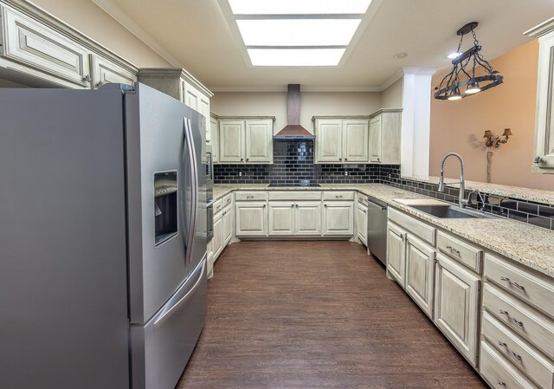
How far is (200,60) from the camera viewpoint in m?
3.80

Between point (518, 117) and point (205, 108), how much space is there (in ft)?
19.3

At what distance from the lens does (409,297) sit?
8.95 feet

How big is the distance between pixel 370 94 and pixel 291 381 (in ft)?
15.9

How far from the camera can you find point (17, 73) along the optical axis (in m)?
1.38

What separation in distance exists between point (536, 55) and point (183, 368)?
285 inches

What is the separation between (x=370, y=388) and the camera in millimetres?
1637

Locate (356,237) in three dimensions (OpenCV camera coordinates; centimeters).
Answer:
(127, 70, 460)

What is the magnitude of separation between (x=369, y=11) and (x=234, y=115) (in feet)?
10.4

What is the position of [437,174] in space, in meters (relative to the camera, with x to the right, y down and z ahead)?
(3.49, -0.43, 6.22)

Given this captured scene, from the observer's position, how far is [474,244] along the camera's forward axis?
1.68 metres

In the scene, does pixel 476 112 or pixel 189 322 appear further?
pixel 476 112

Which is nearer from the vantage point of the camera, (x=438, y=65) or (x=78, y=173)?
(x=78, y=173)

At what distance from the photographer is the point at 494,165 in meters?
5.93

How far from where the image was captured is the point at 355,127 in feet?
15.9

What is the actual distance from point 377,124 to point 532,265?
3.57 meters

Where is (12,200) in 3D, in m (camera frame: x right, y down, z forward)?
(-1.09, 0.03, 1.18)

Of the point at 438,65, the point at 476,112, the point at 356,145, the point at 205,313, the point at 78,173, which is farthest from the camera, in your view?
the point at 476,112

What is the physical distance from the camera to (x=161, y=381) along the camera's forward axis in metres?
1.40

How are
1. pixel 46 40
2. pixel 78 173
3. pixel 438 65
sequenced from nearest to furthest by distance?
pixel 78 173 → pixel 46 40 → pixel 438 65

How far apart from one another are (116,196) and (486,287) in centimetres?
194

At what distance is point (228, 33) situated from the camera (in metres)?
3.00
